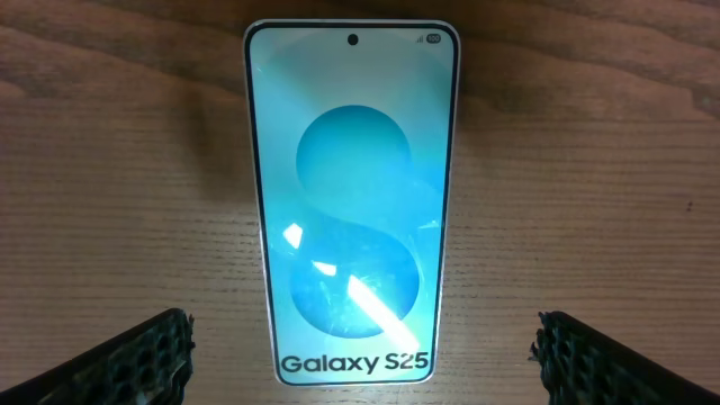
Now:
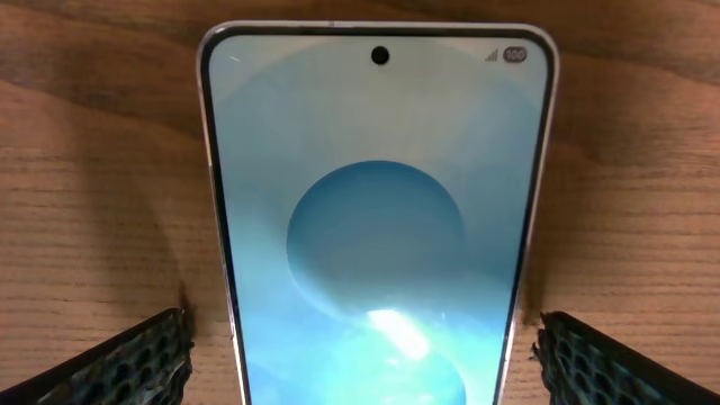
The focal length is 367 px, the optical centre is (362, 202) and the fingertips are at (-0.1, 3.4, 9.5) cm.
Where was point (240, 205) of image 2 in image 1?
[267, 139]
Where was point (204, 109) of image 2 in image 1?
[246, 77]
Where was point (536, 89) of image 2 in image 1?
[447, 60]
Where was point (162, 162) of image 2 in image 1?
[216, 111]
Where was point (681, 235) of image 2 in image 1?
[560, 162]
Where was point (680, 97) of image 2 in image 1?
[547, 67]
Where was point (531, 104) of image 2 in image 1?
[448, 70]
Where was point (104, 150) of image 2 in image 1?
[179, 103]
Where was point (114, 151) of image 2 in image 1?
[185, 104]
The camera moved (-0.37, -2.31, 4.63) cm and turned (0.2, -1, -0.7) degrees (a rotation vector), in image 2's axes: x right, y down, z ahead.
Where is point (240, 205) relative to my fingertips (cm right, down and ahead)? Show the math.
Match in image 1: (267, 139)
Lens distortion: small
Without the rotation = (267, 139) rotated by (-0.2, 1, 0.7) degrees = (275, 139)
Disparity in y = 139 - 205 = -66 px
Pixels from centre = 139 - 202 = -63 px
Depth = (focal length · move down - pixels from centre · move ahead) / disparity = (367 · (-2.31) - (-63) · 4.63) / (-66) = (-847.77 - (-291.69)) / (-66) = -556.08 / (-66) = 8.4 cm
Right of the camera = (x - centre x) · depth / focal length = (240 - 362) · 8.4 / 367 = -2.8 cm
Down from the camera = (y - centre y) · depth / focal length = (205 - 202) · 8.4 / 367 = 0.1 cm
From the fingertips = (right, down, depth) - fingertips = (-2.8, 0.1, 8.4) - (-0.1, 3.4, 9.5) = (-2.7, -3.3, -1.1) cm
If I closed now, would that point be between the fingertips? no
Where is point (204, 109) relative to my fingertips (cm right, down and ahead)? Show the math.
Match in image 1: (246, 77)
Lens distortion: small
Without the rotation = (246, 77) rotated by (-0.2, 1, 0.7) degrees = (255, 78)
Disparity in x = 255 - 204 = 51 px
Pixels from centre = 255 - 362 = -107 px
Depth = (focal length · move right - pixels from centre · move ahead) / disparity = (367 · (-0.37) - (-107) · 4.63) / 51 = (-135.79 - (-495.41)) / 51 = 359.62 / 51 = 7.1 cm
Right of the camera = (x - centre x) · depth / focal length = (204 - 362) · 7.1 / 367 = -3.1 cm
Down from the camera = (y - centre y) · depth / focal length = (109 - 202) · 7.1 / 367 = -1.8 cm
From the fingertips = (right, down, depth) - fingertips = (-3.1, -1.8, 7.1) - (-0.1, 3.4, 9.5) = (-3.0, -5.2, -2.4) cm
If I closed now, would that point be between the fingertips? no
